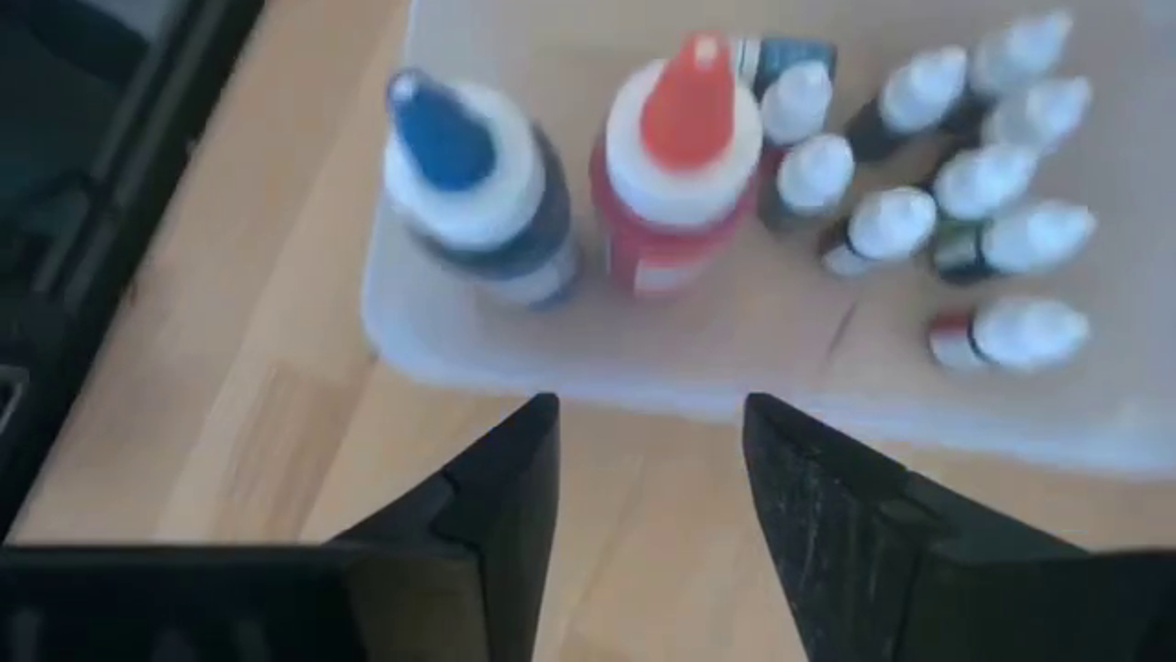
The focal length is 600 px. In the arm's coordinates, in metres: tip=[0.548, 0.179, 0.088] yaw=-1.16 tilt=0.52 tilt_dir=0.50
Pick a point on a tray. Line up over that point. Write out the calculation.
Tray: at (772, 359)
Where the gripper would land: (630, 430)
Error right in the image ~ 0.047 m
Error up in the image ~ 0.022 m
Image right, in the arm's axes = (cos(yaw), sin(yaw)) = (cos(-1.16), sin(-1.16)) = (0.399, -0.917)
Image up, in the arm's axes = (-sin(yaw), cos(yaw)) = (0.917, 0.399)
Move = error right * image right + error up * image up = 0.047 * (0.399, -0.917) + 0.022 * (0.917, 0.399) = (0.039, -0.034) m
Target = tip + move = (0.548, 0.179) + (0.039, -0.034) = (0.587, 0.145) m
Length of the move = sqrt(0.039**2 + (-0.034)**2) = 0.052 m
Lined up before the move (within 0.02 m)? 0.052 >= 0.02, so no
